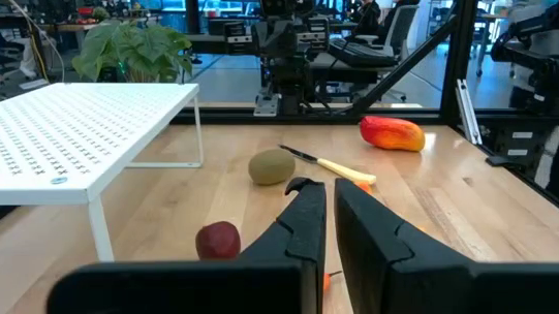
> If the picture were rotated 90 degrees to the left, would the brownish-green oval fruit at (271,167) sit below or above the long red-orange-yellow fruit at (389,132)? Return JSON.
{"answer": "below"}
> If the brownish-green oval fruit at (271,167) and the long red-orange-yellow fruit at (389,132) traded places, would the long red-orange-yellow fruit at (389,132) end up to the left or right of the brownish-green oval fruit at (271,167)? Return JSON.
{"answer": "left"}
